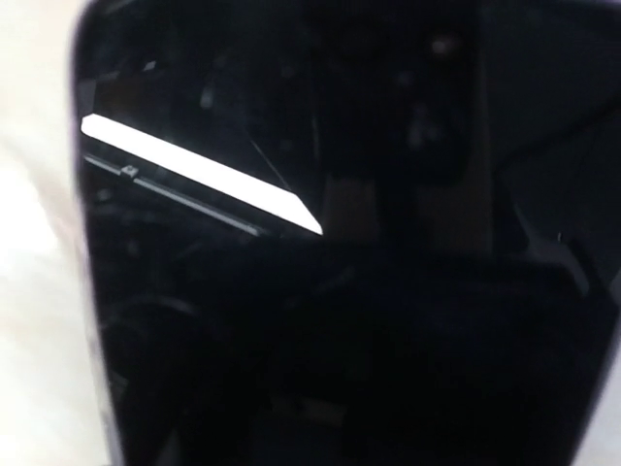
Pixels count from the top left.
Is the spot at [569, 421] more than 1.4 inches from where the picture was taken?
Yes.
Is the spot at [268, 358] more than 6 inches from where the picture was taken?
No.
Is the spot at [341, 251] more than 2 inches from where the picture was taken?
Yes.
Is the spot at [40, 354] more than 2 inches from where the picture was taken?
Yes.
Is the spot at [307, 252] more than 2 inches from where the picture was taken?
Yes.
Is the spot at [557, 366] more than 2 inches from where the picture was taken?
Yes.
